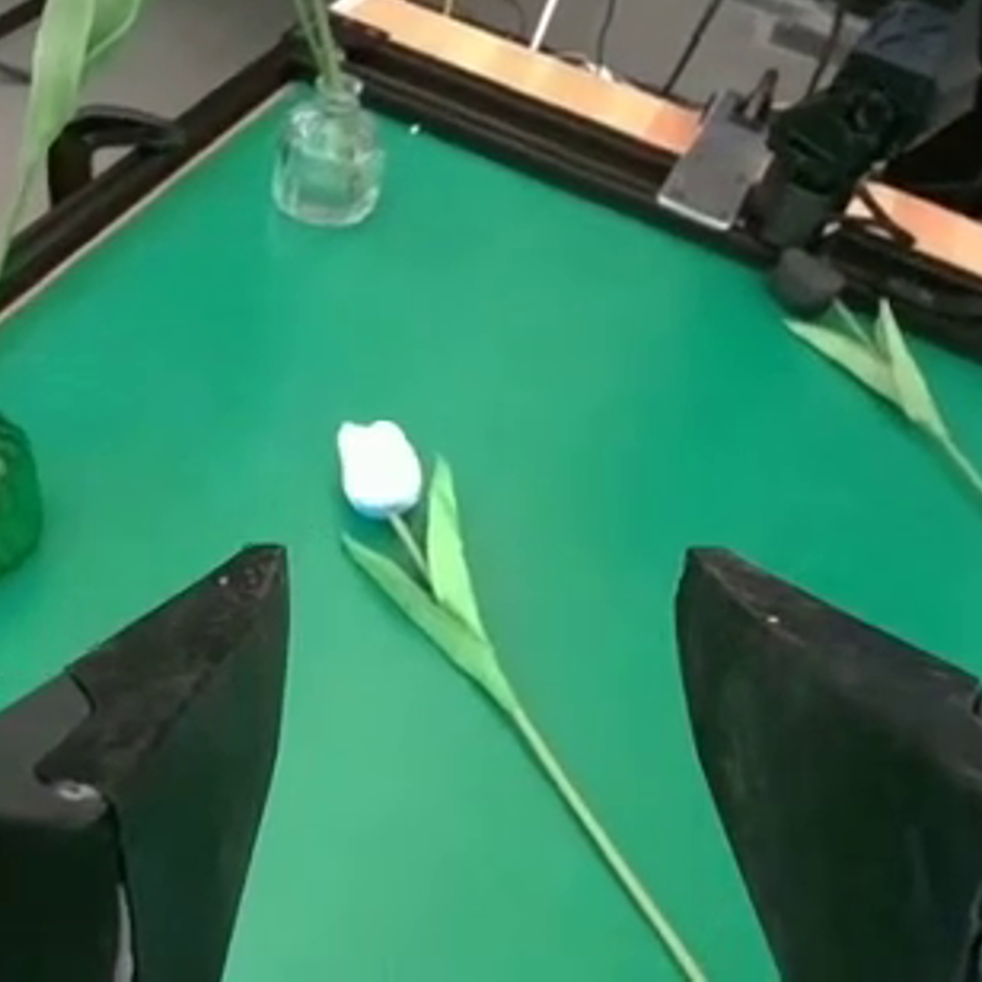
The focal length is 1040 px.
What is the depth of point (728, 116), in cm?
75.5
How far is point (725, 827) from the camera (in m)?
0.08
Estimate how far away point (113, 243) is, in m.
0.60
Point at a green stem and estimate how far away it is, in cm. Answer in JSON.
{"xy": [527, 728], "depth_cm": 42.2}
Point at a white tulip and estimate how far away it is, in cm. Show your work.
Pixel: (377, 457)
Edges: (377, 422), (385, 517)
Span in the image = √((385 - 377)² + (517 - 422)²) = 95 px
Actual span ≈ 4.6 cm
Distance = focal length · actual span / span in the image = 1040 · 4.6 / 95 = 50.4 cm
